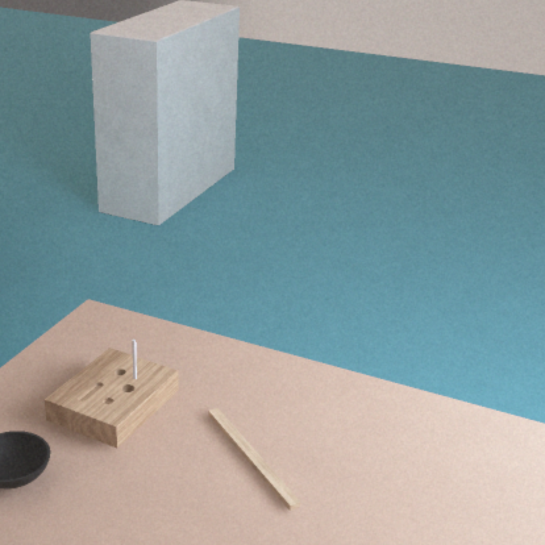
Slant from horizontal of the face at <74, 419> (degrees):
89
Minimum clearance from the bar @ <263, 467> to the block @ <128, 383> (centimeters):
5.7
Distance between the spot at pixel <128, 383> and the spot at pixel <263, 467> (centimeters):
19.8
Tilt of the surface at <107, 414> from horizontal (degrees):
0
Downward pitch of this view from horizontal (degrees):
27
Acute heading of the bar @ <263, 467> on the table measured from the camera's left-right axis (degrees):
59
